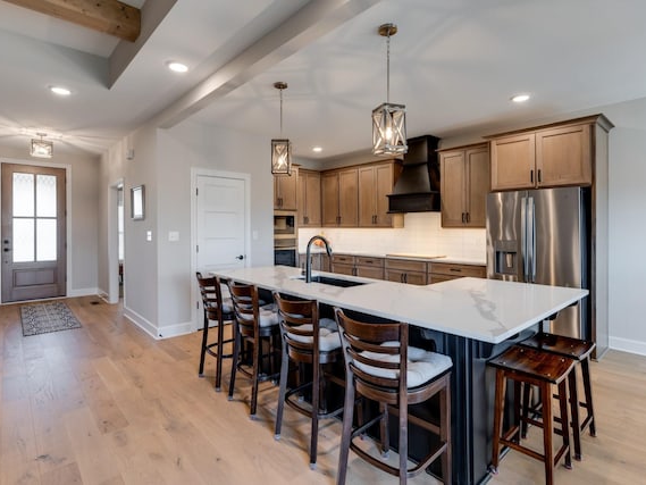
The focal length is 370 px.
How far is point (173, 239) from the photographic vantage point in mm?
4348

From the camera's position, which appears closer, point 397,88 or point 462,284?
point 462,284

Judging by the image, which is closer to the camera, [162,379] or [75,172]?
[162,379]

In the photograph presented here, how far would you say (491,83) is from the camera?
3361mm

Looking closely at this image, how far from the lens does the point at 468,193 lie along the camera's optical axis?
477 cm

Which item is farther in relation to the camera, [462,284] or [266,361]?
[266,361]

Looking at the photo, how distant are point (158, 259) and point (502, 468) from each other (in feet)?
12.4

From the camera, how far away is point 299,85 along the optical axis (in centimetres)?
335

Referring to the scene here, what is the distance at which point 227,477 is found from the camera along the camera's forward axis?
6.35 feet

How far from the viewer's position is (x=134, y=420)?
2.49 m

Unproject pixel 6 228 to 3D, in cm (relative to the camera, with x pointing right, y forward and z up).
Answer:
(-514, 589, 22)

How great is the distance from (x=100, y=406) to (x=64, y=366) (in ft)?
3.57

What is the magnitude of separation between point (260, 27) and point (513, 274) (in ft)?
11.1

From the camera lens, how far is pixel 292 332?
7.18 feet

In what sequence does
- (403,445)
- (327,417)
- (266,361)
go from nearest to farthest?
(403,445), (327,417), (266,361)

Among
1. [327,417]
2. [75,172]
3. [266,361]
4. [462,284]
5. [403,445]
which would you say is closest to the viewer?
[403,445]

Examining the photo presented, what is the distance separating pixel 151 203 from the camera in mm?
4356

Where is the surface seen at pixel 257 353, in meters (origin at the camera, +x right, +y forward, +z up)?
(-0.46, 2.55, -0.77)

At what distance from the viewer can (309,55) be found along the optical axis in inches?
110

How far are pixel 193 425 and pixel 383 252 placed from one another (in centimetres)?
433

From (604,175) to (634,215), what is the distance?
1.62 ft

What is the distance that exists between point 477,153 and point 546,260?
162 centimetres

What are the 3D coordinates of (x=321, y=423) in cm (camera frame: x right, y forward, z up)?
(-1, 248, -121)
